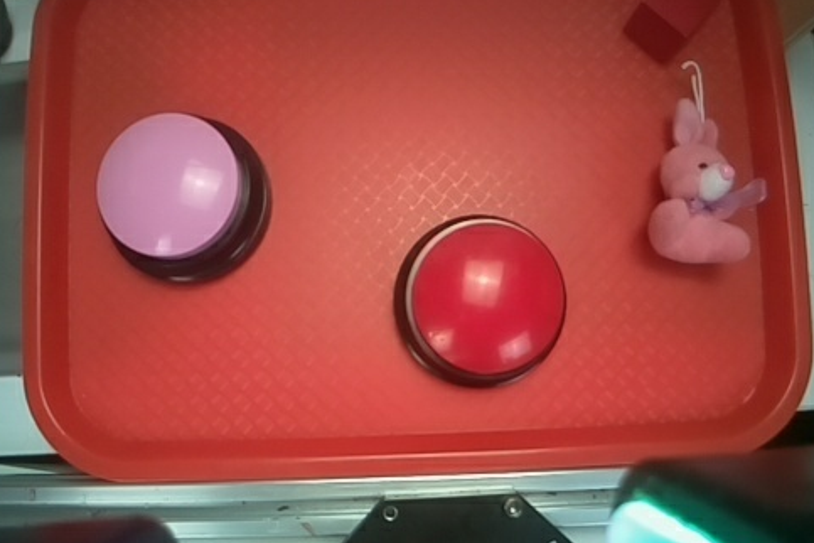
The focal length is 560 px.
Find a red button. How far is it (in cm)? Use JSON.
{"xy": [484, 297], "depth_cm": 26.6}
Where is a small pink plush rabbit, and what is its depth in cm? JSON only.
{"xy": [700, 191], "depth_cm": 26.8}
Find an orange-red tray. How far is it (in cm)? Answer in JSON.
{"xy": [400, 39], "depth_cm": 30.4}
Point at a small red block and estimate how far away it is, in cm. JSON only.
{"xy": [669, 14], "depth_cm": 28.1}
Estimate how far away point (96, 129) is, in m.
0.30
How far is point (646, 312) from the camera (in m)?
0.30
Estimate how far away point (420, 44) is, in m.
0.30
